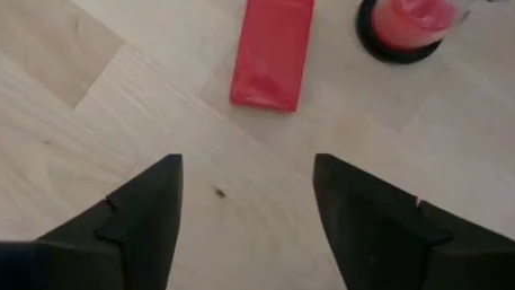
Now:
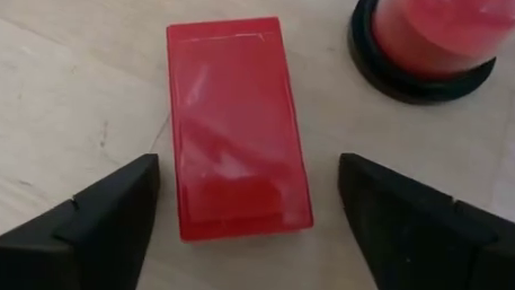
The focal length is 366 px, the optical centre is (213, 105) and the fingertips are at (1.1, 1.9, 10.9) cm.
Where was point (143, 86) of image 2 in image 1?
[228, 18]
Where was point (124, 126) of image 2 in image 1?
[214, 41]
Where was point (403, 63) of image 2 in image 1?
[380, 37]
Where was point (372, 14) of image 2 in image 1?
[374, 4]
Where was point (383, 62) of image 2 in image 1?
[371, 34]
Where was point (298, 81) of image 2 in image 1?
[316, 34]
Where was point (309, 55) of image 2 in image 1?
[329, 20]
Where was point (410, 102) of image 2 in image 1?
[380, 59]
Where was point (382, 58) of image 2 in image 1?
[371, 31]
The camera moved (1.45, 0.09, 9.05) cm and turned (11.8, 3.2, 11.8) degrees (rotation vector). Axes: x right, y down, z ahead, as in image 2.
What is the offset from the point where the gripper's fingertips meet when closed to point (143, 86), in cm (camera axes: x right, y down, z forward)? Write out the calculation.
In image 1: (228, 18)
Lens distortion: small
With the camera's turn undone = (228, 18) rotated by (-11.8, -3.2, -11.8) degrees = (197, 95)
Shift in x = 197 - 143 = 54 px
Pixels from centre = 197 - 213 = -16 px
Depth = (focal length * move right - pixels from centre * move ahead) / shift = (366 * 1.45 - (-16) * 9.05) / 54 = (530.7 - (-144.8)) / 54 = 675.5 / 54 = 12.5 cm
Right of the camera = (x - centre x) * depth / focal length = (143 - 213) * 12.5 / 366 = -2.4 cm
Down from the camera = (y - centre y) * depth / focal length = (86 - 105) * 12.5 / 366 = -0.6 cm
From the fingertips = (right, down, depth) - fingertips = (-2.4, -0.6, 12.5) - (1.1, 1.9, 10.9) = (-3.5, -2.5, 1.6) cm
Between the fingers? no
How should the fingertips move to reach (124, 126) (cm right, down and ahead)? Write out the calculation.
In image 1: (214, 41)
Lens distortion: small
With the camera's turn undone = (214, 41) rotated by (-11.8, -3.2, -11.8) degrees = (188, 120)
Shift in x = 188 - 124 = 64 px
Pixels from centre = 188 - 213 = -25 px
Depth = (focal length * move right - pixels from centre * move ahead) / shift = (366 * 1.45 - (-25) * 9.05) / 64 = (530.7 - (-226.25)) / 64 = 756.95 / 64 = 11.8 cm
Right of the camera = (x - centre x) * depth / focal length = (124 - 213) * 11.8 / 366 = -2.9 cm
Down from the camera = (y - centre y) * depth / focal length = (126 - 105) * 11.8 / 366 = 0.7 cm
From the fingertips = (right, down, depth) - fingertips = (-2.9, 0.7, 11.8) - (1.1, 1.9, 10.9) = (-4.0, -1.2, 0.9) cm
Between the fingers? maybe
